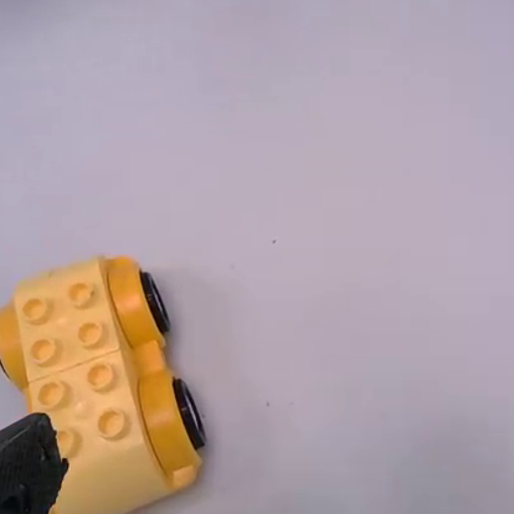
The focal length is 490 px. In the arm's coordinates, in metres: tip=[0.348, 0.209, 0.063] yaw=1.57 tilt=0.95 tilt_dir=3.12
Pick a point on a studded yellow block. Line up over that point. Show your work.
Studded yellow block: at (80, 338)
Going straight down, the gripper lands at: (289, 480)
Error right in the picture ≈ -0.072 m
Error up in the picture ≈ 0.041 m
Picture right, in the arm's axes = (cos(yaw), sin(yaw)) = (cos(1.57), sin(1.57)) = (0.001, 1.000)
Picture up, in the arm's axes = (-sin(yaw), cos(yaw)) = (-1.000, 0.001)
Move = error right × picture right + error up × picture up = -0.072 × (0.001, 1.000) + 0.041 × (-1.000, 0.001) = (-0.041, -0.072) m
Goal = tip + move = (0.348, 0.209) + (-0.041, -0.072) = (0.307, 0.137) m
Length of the move = √((-0.041)² + (-0.072)²) = 0.083 m
Lined up already (within 0.02 m)? 0.083 ≥ 0.02, so no
